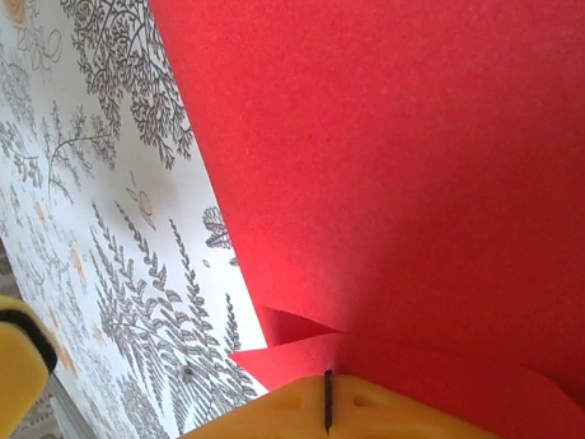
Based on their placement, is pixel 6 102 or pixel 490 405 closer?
pixel 490 405

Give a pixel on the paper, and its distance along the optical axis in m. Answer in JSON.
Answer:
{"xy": [461, 122], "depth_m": 0.054}

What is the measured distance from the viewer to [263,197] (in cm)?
9.1

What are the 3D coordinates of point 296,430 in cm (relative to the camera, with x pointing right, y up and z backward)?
(0.1, -3.0, -7.0)

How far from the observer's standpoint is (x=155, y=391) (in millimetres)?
210

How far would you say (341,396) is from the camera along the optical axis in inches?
3.16

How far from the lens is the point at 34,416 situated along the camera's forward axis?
667mm

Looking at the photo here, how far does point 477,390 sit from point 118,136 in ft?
0.39

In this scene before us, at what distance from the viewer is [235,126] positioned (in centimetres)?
9.0

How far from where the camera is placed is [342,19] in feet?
0.20

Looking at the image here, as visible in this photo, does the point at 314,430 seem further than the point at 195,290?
No

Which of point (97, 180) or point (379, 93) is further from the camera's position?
point (97, 180)

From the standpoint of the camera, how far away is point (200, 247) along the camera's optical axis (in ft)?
0.41

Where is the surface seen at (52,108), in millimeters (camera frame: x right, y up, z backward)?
(-92, 43, -196)

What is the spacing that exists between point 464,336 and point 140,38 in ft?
0.31

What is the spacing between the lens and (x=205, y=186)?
0.369ft

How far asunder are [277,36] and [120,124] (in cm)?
8.5

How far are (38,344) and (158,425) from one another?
136 mm
